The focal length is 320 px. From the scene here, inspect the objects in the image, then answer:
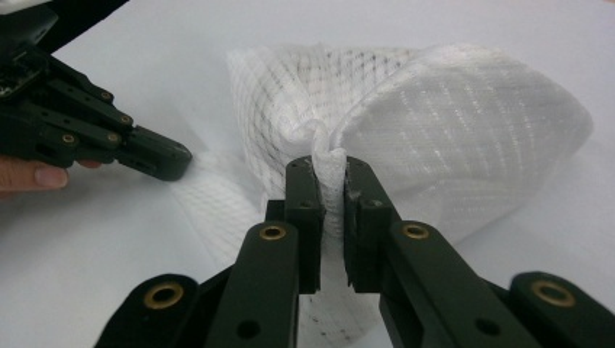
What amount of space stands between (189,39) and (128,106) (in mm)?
94

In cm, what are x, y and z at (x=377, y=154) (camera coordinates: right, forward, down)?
(3.1, 14.0, -0.9)

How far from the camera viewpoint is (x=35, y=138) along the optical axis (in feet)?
0.545

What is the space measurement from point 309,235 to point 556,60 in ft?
0.742

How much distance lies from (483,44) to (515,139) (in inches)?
4.71

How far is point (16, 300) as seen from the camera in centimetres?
20.9

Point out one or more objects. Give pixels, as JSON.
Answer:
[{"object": "mesh cloth", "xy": [456, 122]}]

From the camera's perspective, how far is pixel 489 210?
0.161 metres

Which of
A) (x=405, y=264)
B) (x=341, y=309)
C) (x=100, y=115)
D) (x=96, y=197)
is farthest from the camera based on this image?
(x=96, y=197)

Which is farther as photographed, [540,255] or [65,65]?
[65,65]

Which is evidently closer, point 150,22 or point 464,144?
point 464,144

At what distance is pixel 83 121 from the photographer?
7.80 inches

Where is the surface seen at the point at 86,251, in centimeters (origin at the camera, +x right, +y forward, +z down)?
(-15.1, 21.4, 5.3)

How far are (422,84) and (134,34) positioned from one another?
0.347 meters

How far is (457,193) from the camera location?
0.519ft

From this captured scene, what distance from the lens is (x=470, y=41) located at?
233 mm

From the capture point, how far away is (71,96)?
7.57 inches

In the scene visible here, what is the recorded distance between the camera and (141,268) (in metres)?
0.198
